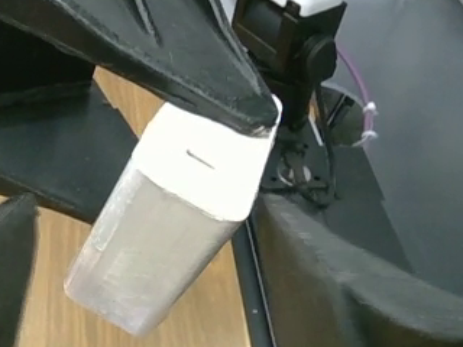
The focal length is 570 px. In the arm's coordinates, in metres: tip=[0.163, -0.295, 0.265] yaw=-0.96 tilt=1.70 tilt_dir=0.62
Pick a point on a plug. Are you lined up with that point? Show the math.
Plug: pixel (172, 221)
Going straight down, the gripper lands at: (146, 204)
Error right in the image ~ 0.005 m
Error up in the image ~ -0.019 m
Image right, in the arm's axes = (cos(yaw), sin(yaw)) = (cos(-0.96), sin(-0.96)) = (0.574, -0.819)
Image up, in the arm's axes = (-sin(yaw), cos(yaw)) = (0.819, 0.574)
Move = error right * image right + error up * image up = 0.005 * (0.574, -0.819) + (-0.019) * (0.819, 0.574) = (-0.013, -0.015) m
Goal = tip + move = (0.163, -0.295) + (-0.013, -0.015) = (0.150, -0.310) m
Length of the move = sqrt((-0.013)**2 + (-0.015)**2) = 0.01985 m
Lined up (within 0.02 m)? 0.01985 < 0.02, so yes
